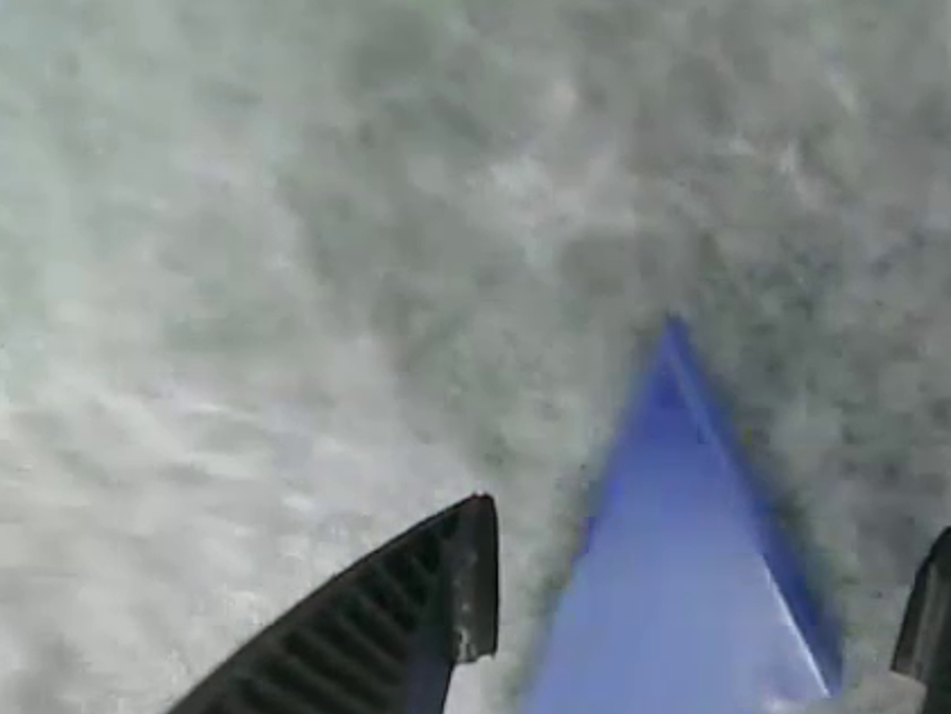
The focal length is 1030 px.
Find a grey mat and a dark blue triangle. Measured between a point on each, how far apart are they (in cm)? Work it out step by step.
Grey mat: at (170, 168), depth ≈ 12.9 cm
Dark blue triangle: at (678, 588), depth ≈ 12.3 cm
Difference in the image plane ≈ 8.1 cm
Depth difference = 12.9 − 12.3 = 0.6 cm
Total distance = √(difference in the image plane² + depth difference²) = √(8.1² + 0.6²) = 8.1 cm
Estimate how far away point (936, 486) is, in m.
0.122
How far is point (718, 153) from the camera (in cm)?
11.5
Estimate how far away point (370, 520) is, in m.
0.141
